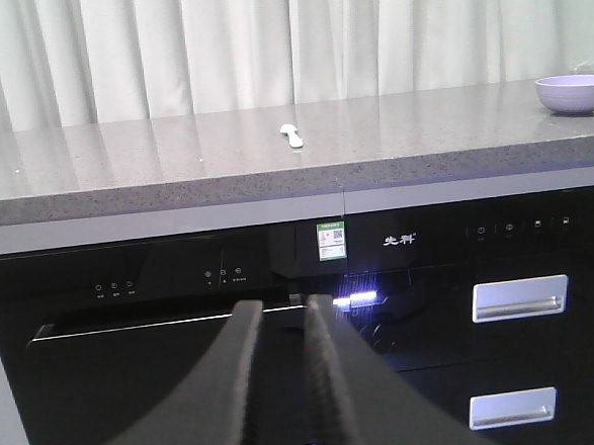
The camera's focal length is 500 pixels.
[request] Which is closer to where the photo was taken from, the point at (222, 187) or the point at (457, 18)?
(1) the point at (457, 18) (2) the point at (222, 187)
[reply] 2
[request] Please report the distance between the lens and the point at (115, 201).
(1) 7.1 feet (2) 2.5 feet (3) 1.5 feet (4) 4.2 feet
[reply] 2
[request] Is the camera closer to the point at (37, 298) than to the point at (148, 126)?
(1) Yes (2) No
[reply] 1
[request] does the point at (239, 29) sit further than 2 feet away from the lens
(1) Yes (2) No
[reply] 1
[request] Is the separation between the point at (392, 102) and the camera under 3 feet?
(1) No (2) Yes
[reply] 1
